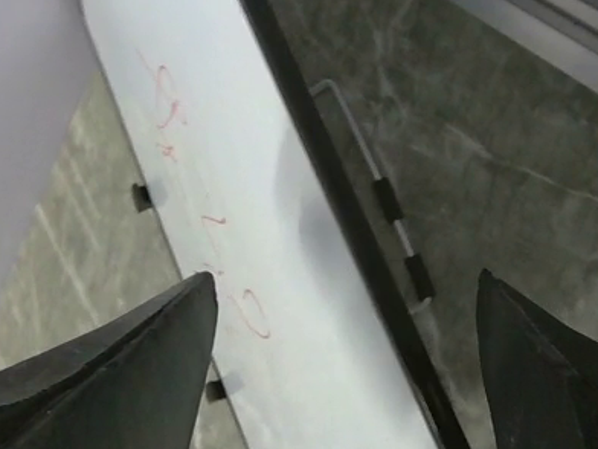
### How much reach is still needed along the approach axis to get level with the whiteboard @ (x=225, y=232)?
around 75 mm

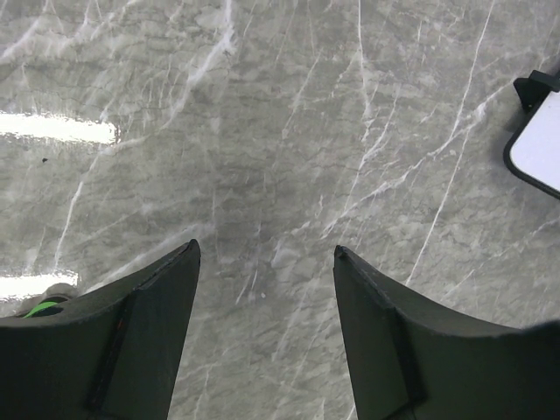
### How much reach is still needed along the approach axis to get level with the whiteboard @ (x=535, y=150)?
around 177 mm

